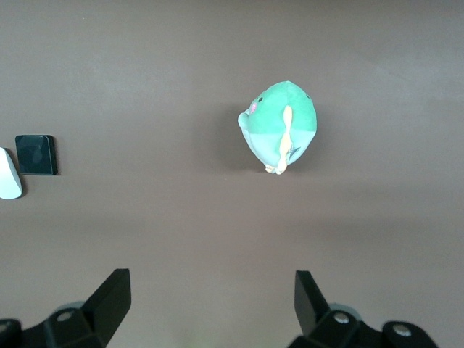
The z-distance from the camera to the mouse at pixel x=10, y=183 is 60 centimeters.
A gripper closing on the plush toy needs an opening of about 12 centimeters.
